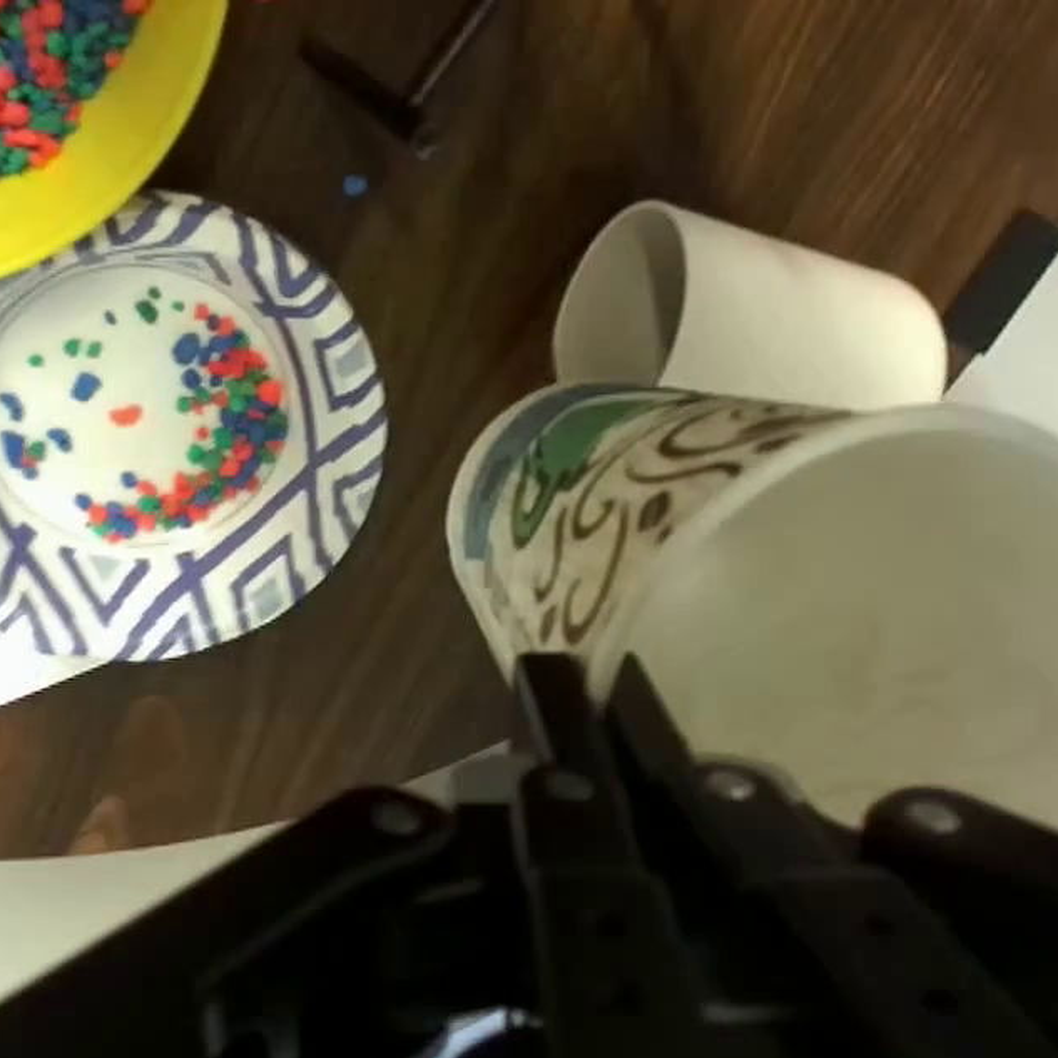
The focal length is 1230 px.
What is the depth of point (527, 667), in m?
0.162
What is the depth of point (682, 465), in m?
0.174
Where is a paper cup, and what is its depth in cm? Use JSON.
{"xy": [711, 306], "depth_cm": 35.4}
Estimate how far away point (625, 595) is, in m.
0.163
